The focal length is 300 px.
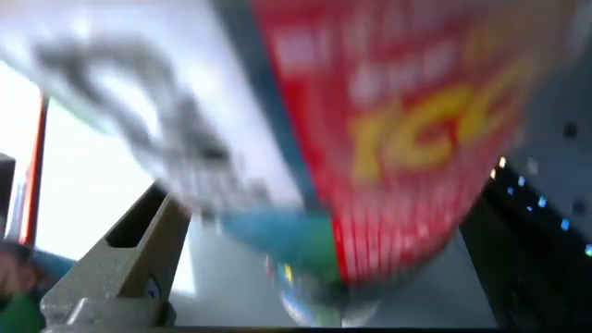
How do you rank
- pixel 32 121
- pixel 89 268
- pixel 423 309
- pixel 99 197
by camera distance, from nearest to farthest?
1. pixel 89 268
2. pixel 423 309
3. pixel 99 197
4. pixel 32 121

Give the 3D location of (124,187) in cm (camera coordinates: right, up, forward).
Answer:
(-14.4, -1.9, 25.5)

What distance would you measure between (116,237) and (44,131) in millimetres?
300

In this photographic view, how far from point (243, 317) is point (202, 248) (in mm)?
56

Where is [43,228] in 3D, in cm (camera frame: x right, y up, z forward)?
(-20.3, -5.2, 24.2)

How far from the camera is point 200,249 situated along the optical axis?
21.3cm

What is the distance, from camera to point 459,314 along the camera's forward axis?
0.567 feet

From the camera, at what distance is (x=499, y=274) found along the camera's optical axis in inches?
3.32

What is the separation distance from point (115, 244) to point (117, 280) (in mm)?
15

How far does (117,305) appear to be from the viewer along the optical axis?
63 mm

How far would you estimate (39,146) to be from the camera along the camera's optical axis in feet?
0.947

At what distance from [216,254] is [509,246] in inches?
6.93

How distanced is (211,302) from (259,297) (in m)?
0.032

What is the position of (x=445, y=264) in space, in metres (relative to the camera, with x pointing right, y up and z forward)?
(0.094, -0.062, 0.187)

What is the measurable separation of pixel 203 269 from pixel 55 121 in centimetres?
23.5

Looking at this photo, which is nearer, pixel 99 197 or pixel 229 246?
pixel 229 246

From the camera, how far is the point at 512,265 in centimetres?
7.8

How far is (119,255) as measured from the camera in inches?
2.91

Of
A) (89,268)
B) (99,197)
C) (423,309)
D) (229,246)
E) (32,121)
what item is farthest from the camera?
(32,121)

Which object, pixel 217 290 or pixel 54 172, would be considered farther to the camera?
pixel 54 172

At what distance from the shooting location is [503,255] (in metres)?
0.082

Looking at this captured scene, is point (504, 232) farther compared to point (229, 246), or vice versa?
point (229, 246)

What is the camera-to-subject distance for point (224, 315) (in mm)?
189
